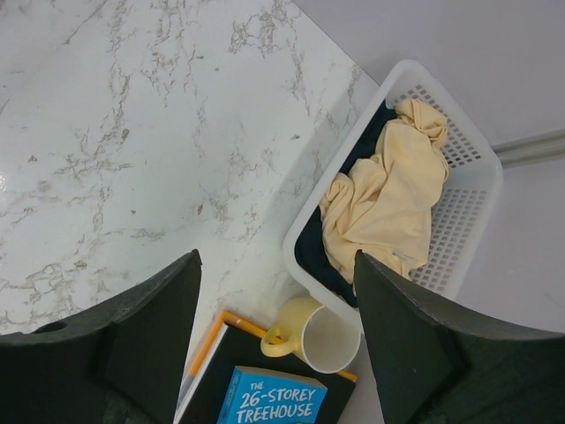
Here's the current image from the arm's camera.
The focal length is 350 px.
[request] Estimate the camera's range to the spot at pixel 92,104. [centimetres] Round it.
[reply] 41 centimetres
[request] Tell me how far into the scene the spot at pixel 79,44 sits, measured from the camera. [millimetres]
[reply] 405 millimetres
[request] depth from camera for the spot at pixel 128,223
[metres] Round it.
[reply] 0.42 metres
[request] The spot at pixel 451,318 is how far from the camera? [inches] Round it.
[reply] 3 inches
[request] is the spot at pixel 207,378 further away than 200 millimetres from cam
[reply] yes
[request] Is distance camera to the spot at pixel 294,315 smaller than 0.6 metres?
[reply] yes
